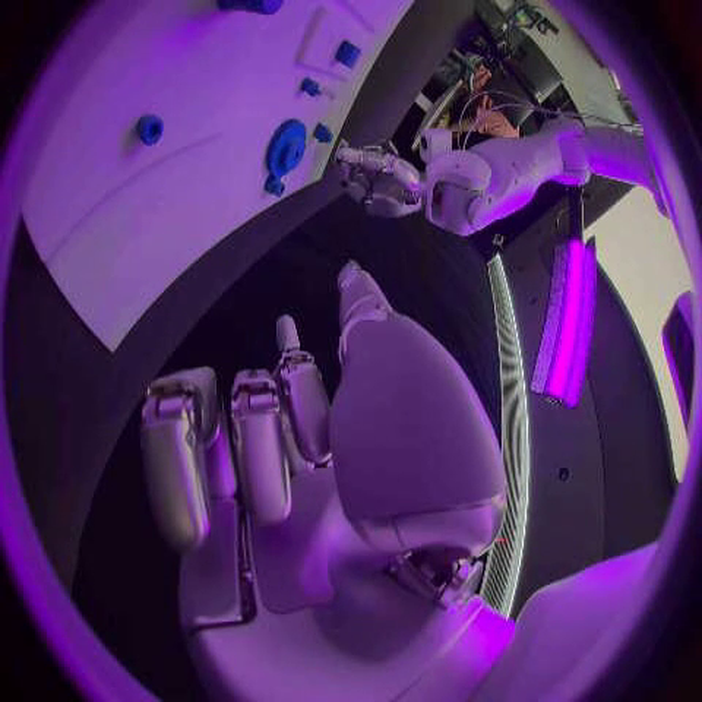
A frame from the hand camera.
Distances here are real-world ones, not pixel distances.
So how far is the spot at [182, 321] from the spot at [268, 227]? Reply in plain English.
Around 7.5 inches.
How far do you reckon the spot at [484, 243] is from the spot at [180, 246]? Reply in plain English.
Roughly 112.3 inches in a straight line.
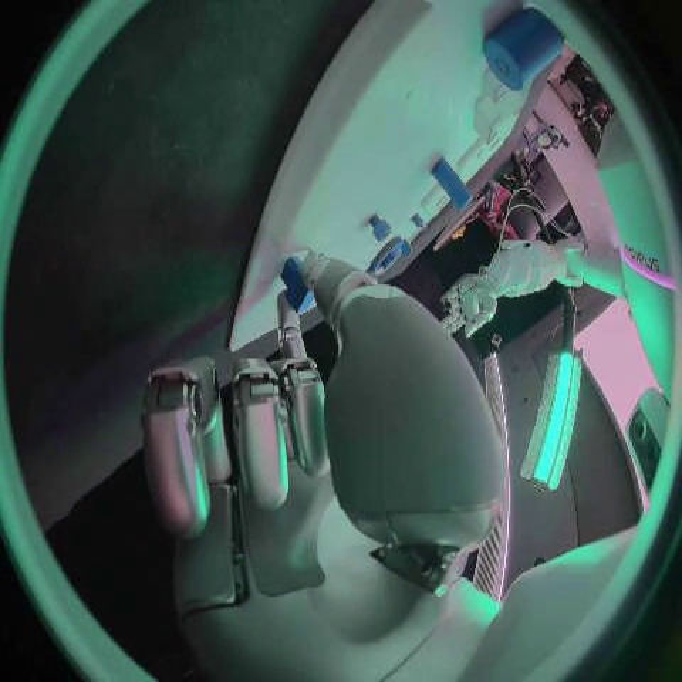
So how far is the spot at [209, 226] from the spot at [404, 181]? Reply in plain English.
Around 5.0 inches.
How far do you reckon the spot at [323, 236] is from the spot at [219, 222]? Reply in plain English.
Roughly 2.2 inches in a straight line.
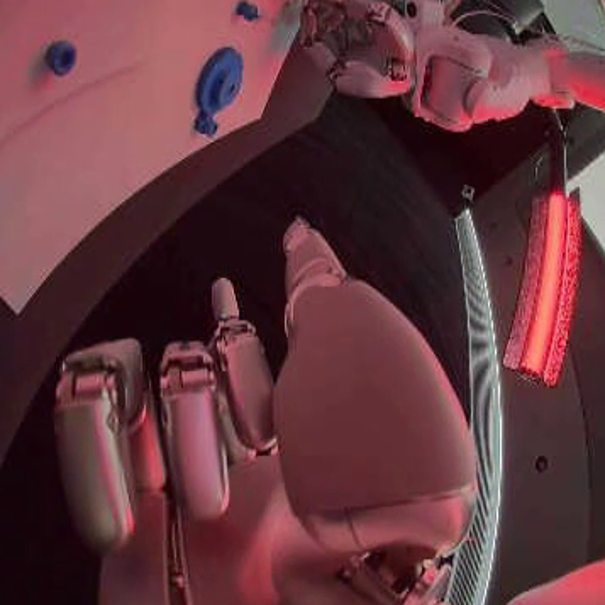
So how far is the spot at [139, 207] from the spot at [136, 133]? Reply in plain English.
Around 3.7 inches.
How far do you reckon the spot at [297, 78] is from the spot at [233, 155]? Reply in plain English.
Roughly 7.0 inches in a straight line.
